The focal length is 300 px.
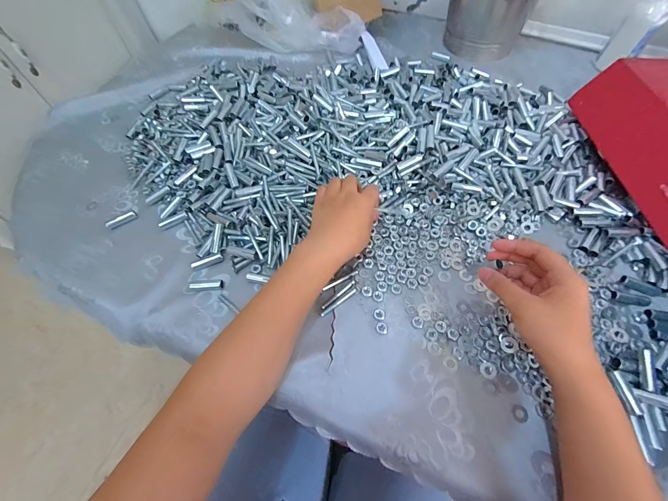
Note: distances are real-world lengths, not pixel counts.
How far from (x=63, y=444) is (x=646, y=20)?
1868mm

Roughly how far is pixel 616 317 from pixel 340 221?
1.116ft

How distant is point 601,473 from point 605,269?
0.245 metres

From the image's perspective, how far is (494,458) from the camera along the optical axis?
281 mm

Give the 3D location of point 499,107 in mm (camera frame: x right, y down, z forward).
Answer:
(278, -241, 502)

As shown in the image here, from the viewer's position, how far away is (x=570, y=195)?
0.419 meters

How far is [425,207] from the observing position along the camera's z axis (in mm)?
418

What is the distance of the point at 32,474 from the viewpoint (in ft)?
3.117

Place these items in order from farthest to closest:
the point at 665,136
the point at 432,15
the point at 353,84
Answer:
1. the point at 432,15
2. the point at 353,84
3. the point at 665,136

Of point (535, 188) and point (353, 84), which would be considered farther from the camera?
point (353, 84)

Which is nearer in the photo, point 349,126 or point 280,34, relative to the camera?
point 349,126

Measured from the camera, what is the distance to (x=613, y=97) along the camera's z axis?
1.477 feet

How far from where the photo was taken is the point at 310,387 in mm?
313

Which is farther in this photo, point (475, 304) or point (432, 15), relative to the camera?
point (432, 15)

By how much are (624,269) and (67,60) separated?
5.137 ft

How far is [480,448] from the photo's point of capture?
285 millimetres

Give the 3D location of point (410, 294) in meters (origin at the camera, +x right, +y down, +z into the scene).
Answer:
(0.093, 0.053, 0.364)

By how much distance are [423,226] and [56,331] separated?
132.7cm

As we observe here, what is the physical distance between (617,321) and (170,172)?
0.625 metres

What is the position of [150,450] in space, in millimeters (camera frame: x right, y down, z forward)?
(-153, 167, 250)

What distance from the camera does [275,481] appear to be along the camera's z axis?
41.1cm

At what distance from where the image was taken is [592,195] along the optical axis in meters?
0.420

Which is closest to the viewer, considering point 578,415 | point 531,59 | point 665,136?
point 578,415
